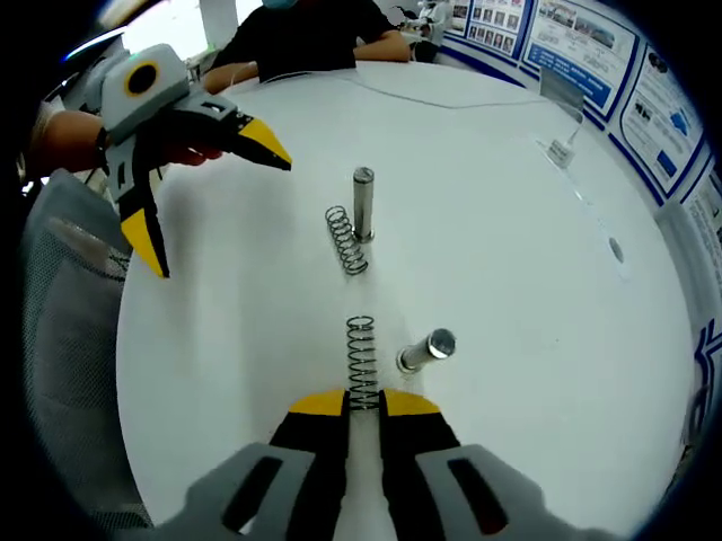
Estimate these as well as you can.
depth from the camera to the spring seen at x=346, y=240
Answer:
approx. 16.5cm
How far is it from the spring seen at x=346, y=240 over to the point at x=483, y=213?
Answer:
approx. 12.3cm
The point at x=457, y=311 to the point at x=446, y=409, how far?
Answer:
approx. 6.4cm
